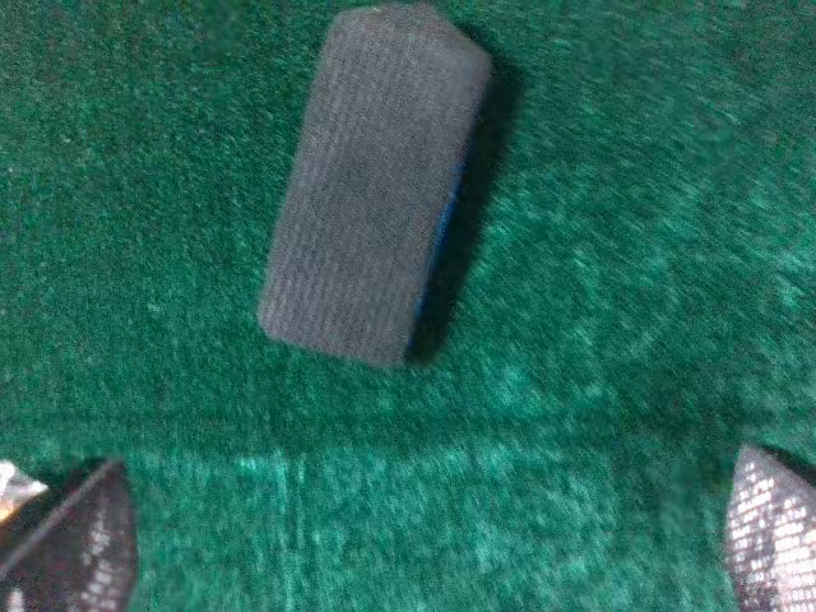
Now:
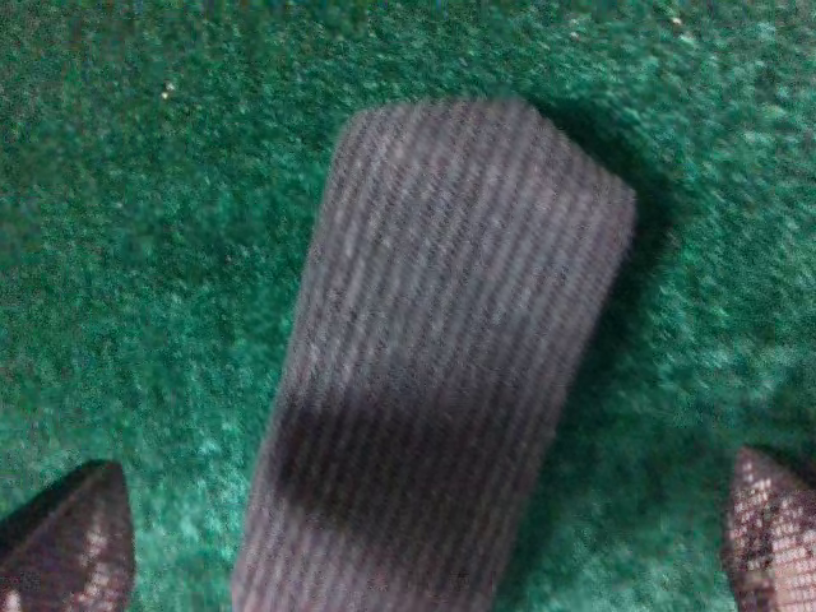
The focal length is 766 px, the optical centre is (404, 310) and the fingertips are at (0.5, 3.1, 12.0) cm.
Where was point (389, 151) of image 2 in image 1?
[357, 28]
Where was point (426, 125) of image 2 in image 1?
[377, 14]
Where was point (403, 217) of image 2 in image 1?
[364, 61]
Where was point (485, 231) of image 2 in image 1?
[407, 68]
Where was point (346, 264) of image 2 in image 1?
[332, 89]
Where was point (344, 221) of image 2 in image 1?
[331, 65]
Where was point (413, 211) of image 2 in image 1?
[369, 57]
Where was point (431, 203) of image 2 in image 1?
[379, 53]
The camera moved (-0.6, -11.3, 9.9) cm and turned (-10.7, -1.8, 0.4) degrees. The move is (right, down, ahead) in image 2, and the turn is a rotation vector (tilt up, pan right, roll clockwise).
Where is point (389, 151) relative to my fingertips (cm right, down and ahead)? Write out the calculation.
Match in image 1: (357, 28)
Lens distortion: small
With the camera's turn undone = (357, 28) rotated by (10.7, 1.8, -0.4) degrees = (375, -148)
Disparity in y = -148 - 151 = -299 px
Pixels from centre = -148 - 310 = -458 px
Depth = (focal length * move down - pixels from centre * move ahead) / disparity = (766 * (-11.3) - (-458) * 9.9) / (-299) = (-8655.8 - (-4534.2)) / (-299) = -4121.6 / (-299) = 13.8 cm
Right of the camera = (x - centre x) * depth / focal length = (389 - 404) * 13.8 / 766 = -0.3 cm
Down from the camera = (y - centre y) * depth / focal length = (151 - 310) * 13.8 / 766 = -2.9 cm
From the fingertips = (right, down, depth) - fingertips = (-0.3, -2.9, 13.8) - (0.5, 3.1, 12.0) = (-0.8, -6.0, 1.8) cm
If I closed now, would that point be between the fingertips? no
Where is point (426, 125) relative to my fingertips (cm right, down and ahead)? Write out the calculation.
Match in image 1: (377, 14)
Lens distortion: small
With the camera's turn undone = (377, 14) rotated by (10.7, 1.8, -0.4) degrees = (397, -165)
Disparity in y = -165 - 125 = -290 px
Pixels from centre = -165 - 310 = -475 px
Depth = (focal length * move down - pixels from centre * move ahead) / disparity = (766 * (-11.3) - (-475) * 9.9) / (-290) = (-8655.8 - (-4702.5)) / (-290) = -3953.3 / (-290) = 13.6 cm
Right of the camera = (x - centre x) * depth / focal length = (426 - 404) * 13.6 / 766 = 0.4 cm
Down from the camera = (y - centre y) * depth / focal length = (125 - 310) * 13.6 / 766 = -3.3 cm
From the fingertips = (right, down, depth) - fingertips = (0.4, -3.3, 13.6) - (0.5, 3.1, 12.0) = (-0.1, -6.4, 1.6) cm
If I closed now, would that point be between the fingertips? no
